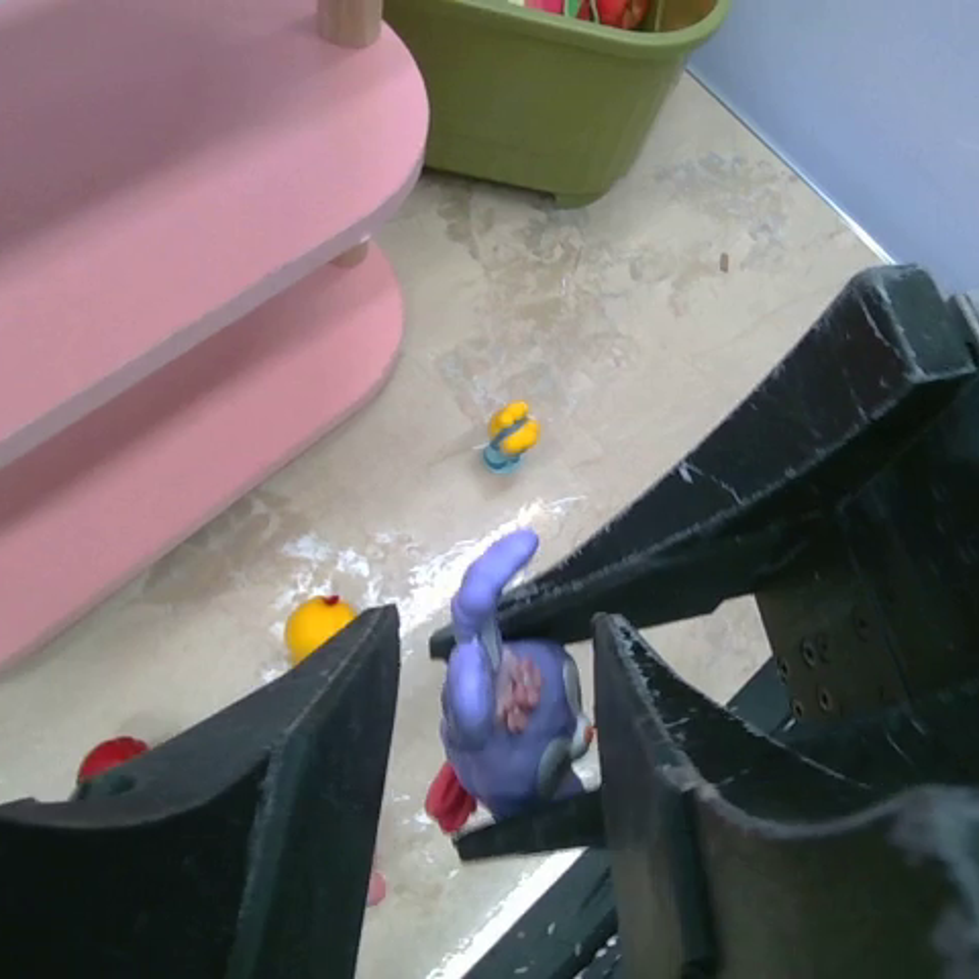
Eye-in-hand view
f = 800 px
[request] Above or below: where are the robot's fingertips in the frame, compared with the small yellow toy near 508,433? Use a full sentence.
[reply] In the frame, the robot's fingertips are below the small yellow toy near 508,433.
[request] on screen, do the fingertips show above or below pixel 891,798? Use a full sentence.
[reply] In the photo, the fingertips are above pixel 891,798.
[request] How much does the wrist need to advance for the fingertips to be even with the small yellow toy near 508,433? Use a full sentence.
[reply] The remaining forward travel before the fingers are even with the small yellow toy near 508,433 is 27.0 cm.
